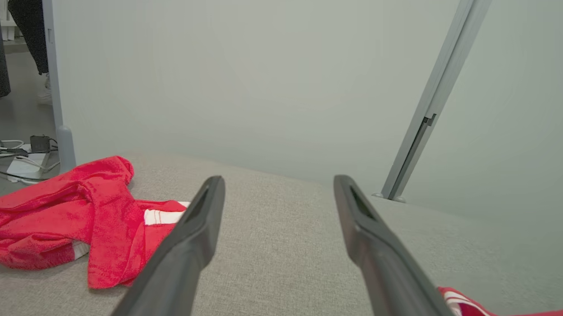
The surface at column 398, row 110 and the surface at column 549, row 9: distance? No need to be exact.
41 cm
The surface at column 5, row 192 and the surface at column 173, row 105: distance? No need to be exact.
69 cm
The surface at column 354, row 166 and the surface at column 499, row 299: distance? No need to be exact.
50 cm
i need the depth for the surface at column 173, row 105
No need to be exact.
76 cm
